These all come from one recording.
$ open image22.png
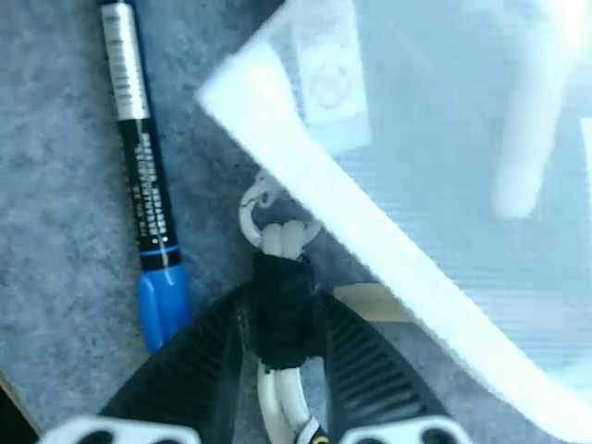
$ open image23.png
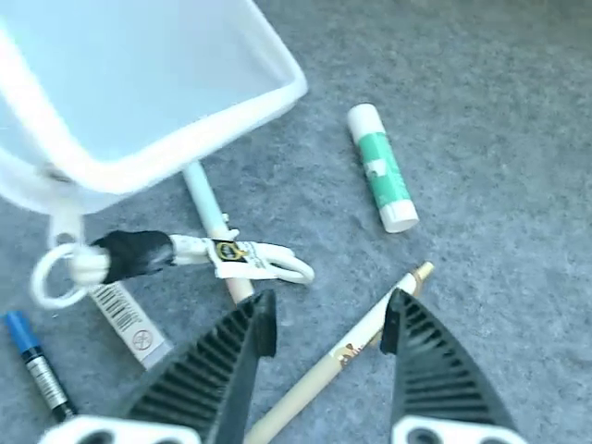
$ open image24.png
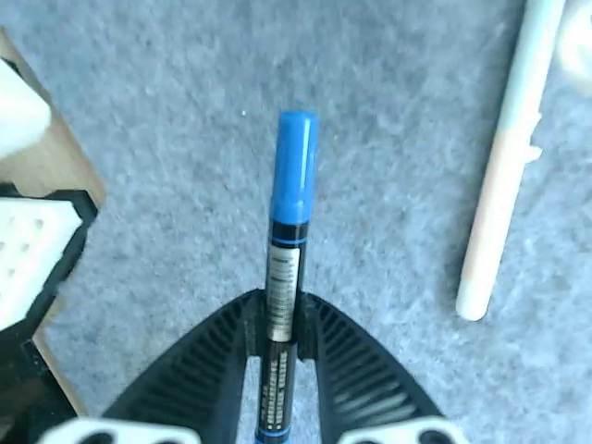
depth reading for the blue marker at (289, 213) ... 108 millimeters
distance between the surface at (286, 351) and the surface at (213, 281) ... 58 millimeters
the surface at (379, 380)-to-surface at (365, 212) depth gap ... 75 millimeters
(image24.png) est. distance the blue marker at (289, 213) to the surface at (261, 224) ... 59 millimeters
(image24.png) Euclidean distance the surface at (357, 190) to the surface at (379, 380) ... 87 millimeters
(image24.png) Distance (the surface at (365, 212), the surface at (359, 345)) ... 73 millimeters
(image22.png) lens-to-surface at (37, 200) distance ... 122 millimeters
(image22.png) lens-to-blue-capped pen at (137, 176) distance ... 112 millimeters
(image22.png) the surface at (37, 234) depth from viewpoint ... 124 millimeters
